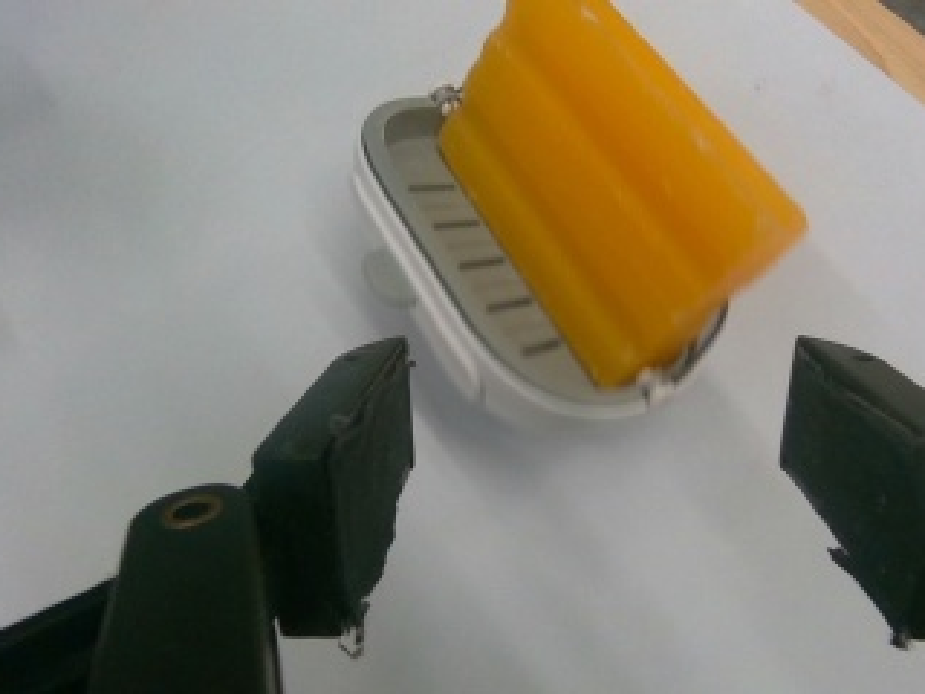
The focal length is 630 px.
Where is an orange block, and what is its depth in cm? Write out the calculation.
Pixel: (637, 212)
Opposite edges: (510, 255), (689, 91)
Apparent size = sqrt((689 - 510)^2 + (255 - 91)^2) = 243 px
True size: about 7.0 cm
Distance = focal length * true size / apparent size = 630 * 7.0 / 243 = 18.1 cm
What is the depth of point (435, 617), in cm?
19.0
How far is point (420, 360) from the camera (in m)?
0.22
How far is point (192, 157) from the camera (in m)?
0.25
